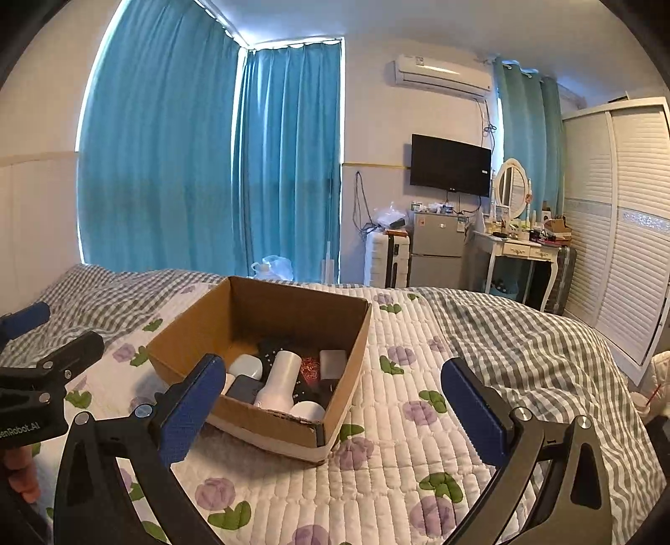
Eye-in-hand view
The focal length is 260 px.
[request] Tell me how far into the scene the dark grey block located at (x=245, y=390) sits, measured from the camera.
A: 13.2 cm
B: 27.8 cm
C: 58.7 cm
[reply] B: 27.8 cm
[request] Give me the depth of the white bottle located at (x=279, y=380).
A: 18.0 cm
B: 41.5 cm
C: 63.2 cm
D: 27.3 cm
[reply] D: 27.3 cm
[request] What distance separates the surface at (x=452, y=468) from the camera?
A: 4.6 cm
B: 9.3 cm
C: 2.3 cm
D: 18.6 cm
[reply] D: 18.6 cm
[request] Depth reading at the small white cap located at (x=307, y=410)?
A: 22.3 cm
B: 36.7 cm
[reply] A: 22.3 cm
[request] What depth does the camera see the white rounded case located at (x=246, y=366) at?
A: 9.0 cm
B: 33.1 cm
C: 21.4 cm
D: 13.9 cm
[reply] B: 33.1 cm
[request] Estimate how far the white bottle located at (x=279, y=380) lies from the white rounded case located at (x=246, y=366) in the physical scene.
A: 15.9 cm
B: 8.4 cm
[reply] B: 8.4 cm
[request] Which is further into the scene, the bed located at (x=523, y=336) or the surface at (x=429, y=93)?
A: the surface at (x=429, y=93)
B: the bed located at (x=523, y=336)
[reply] A: the surface at (x=429, y=93)
